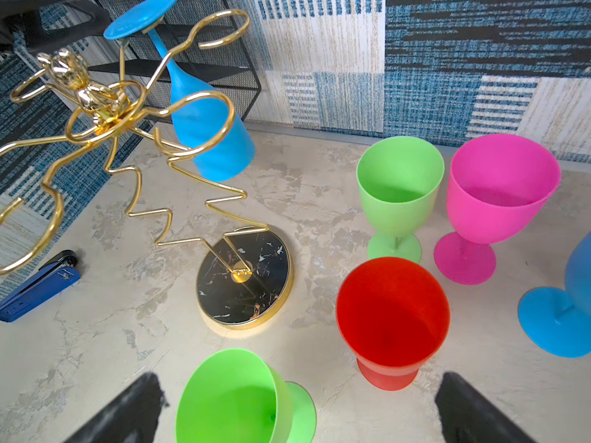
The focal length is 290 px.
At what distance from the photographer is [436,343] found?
21.1 cm

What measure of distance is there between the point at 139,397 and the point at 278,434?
0.162m

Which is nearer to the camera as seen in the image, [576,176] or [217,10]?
[576,176]

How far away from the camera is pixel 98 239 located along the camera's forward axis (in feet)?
1.943

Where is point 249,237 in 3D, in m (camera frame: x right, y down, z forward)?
(-0.075, 0.026, 0.473)

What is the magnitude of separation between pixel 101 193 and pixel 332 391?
0.643m

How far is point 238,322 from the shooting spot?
1.312ft

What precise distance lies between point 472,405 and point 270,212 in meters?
0.454

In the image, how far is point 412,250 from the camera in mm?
411

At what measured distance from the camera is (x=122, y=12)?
0.612 m

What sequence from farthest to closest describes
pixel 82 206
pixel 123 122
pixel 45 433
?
pixel 82 206 → pixel 45 433 → pixel 123 122

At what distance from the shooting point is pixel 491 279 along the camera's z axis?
36.6 cm

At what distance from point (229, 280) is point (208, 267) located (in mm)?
46

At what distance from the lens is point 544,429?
28.0 cm

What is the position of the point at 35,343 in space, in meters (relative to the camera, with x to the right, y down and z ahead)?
(-0.449, 0.198, 0.497)

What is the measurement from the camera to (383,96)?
50.8cm

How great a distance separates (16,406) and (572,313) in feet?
2.555

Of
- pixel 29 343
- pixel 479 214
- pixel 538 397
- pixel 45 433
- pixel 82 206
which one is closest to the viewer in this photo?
pixel 479 214

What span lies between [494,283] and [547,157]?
0.171 meters

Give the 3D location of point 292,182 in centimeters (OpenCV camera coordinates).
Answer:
(-0.5, -6.7, 54.0)

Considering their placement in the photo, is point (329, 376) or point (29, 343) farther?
point (29, 343)

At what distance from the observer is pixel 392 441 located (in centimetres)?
30.5

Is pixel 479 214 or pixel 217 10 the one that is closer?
pixel 479 214
